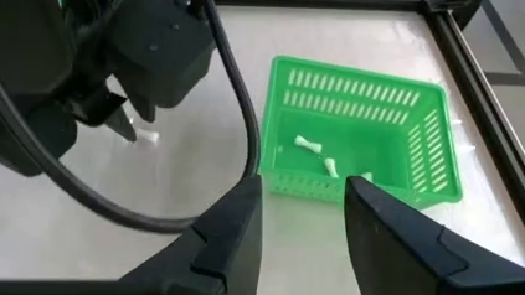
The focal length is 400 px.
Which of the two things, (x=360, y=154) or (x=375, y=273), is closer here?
(x=375, y=273)

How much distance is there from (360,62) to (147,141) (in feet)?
0.775

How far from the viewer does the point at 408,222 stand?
78mm

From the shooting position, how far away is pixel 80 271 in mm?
284

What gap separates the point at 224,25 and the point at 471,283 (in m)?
0.412

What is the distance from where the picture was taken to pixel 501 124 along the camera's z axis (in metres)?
0.385

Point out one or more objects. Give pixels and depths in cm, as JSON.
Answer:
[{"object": "green basket", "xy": [426, 139], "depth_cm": 34.1}]

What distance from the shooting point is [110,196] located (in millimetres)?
316

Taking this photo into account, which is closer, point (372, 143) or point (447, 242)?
point (447, 242)

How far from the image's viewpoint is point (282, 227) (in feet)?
1.048

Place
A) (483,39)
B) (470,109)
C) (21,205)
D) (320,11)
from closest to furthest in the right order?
(21,205)
(470,109)
(320,11)
(483,39)

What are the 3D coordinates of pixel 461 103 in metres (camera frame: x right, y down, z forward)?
(0.209, -0.047, 0.416)

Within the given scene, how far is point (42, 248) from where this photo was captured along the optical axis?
290 mm

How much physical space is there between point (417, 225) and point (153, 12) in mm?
192

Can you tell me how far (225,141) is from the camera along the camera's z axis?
0.355 metres

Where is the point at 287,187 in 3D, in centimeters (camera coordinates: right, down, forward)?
(2.0, 3.1, 31.8)

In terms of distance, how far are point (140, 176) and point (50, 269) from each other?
0.294ft

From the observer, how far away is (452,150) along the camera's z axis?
30.7cm
